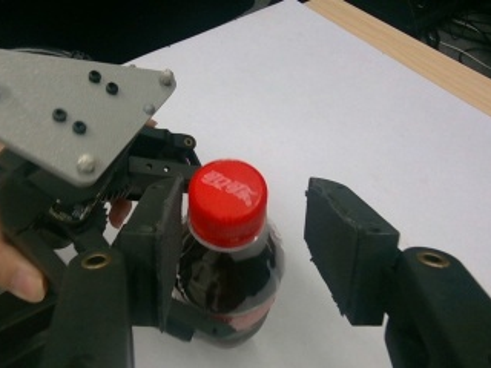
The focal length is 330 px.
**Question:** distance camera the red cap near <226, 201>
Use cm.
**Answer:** That's 12.3 centimetres.

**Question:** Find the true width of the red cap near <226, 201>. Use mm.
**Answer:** roughly 29 millimetres

